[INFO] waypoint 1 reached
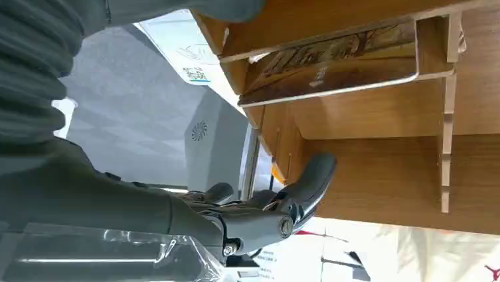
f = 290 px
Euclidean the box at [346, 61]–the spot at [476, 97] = 11.9 cm
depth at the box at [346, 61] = 9.5 cm
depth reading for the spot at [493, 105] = 16.2 cm
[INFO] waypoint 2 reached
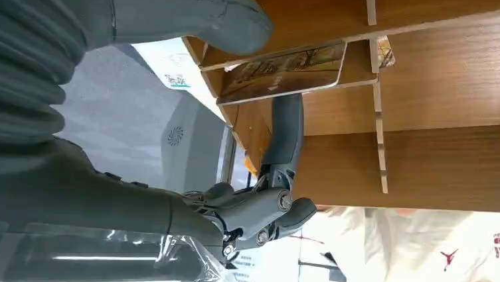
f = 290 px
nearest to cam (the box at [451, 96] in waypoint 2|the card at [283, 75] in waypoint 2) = The card
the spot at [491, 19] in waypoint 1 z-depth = 12.9 cm
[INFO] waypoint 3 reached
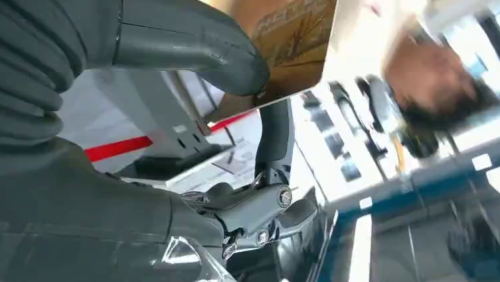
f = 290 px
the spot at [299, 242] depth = 303.6 cm
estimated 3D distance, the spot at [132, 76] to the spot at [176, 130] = 27.2 cm
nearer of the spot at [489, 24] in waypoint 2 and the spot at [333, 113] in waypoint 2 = The spot at [489, 24] in waypoint 2
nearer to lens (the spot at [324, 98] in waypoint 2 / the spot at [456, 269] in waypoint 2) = The spot at [324, 98] in waypoint 2
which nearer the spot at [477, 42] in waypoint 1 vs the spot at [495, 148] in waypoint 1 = The spot at [477, 42] in waypoint 1
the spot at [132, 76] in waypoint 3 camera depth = 114.5 cm
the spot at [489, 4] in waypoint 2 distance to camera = 11.4 cm
